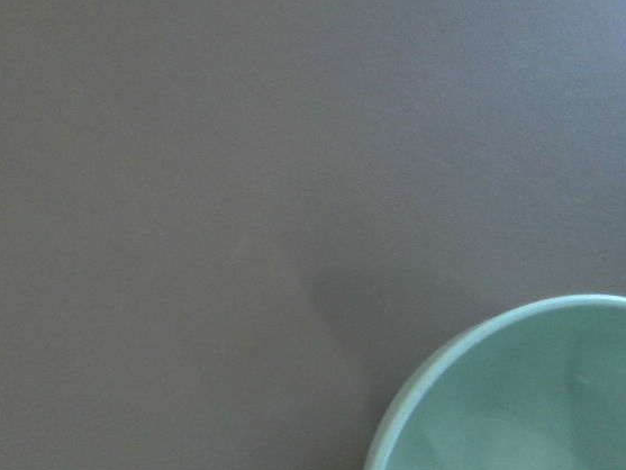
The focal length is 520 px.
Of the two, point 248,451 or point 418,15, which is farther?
point 418,15

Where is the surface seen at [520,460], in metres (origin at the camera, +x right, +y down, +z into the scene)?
(0.075, 0.081, 0.186)

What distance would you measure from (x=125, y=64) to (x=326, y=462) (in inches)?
6.28

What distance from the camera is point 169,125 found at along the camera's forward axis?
190 millimetres

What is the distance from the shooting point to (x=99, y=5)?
0.629ft

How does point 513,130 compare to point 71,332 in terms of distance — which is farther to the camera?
point 513,130

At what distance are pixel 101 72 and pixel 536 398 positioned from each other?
0.195 m

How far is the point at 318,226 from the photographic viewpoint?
0.191 m

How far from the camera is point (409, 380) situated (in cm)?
18.8

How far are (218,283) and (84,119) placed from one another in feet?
0.246

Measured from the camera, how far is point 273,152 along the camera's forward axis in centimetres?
19.2

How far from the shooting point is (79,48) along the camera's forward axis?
0.189 meters

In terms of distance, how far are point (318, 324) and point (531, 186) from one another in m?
0.097

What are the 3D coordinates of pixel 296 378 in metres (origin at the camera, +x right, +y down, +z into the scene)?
(-0.006, 0.051, 0.185)

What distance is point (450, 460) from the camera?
18.4 cm

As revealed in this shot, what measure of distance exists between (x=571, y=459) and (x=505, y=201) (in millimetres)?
97

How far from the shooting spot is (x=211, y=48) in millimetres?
194

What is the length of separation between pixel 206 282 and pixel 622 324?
5.63 inches

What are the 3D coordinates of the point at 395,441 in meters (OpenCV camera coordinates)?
(0.029, 0.073, 0.182)

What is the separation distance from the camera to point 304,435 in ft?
0.603

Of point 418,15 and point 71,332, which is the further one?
point 418,15
